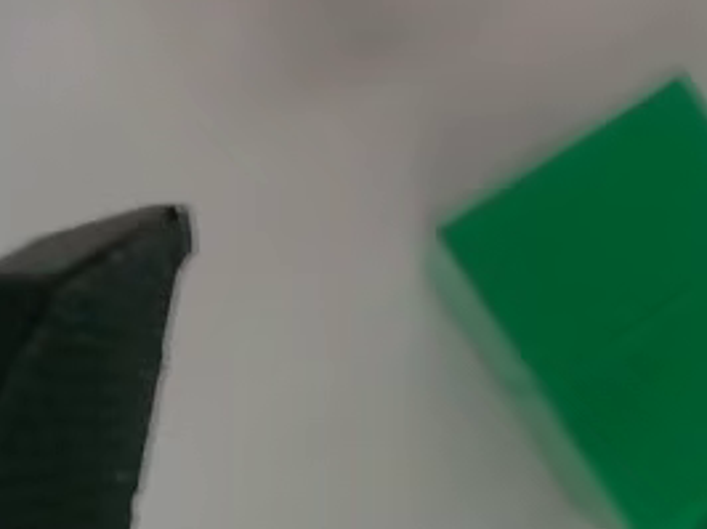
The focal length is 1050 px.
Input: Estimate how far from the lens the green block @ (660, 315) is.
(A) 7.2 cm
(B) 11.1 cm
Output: B
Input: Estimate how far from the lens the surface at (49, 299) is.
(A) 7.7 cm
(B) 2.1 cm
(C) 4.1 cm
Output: A
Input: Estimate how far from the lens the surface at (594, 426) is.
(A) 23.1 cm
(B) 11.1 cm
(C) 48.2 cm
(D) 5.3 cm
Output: B
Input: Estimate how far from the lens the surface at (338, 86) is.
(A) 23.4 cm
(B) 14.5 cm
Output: B
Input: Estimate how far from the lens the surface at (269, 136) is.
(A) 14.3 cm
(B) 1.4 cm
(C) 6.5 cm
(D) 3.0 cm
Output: A
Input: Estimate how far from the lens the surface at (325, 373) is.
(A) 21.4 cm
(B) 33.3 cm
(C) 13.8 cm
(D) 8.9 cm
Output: C
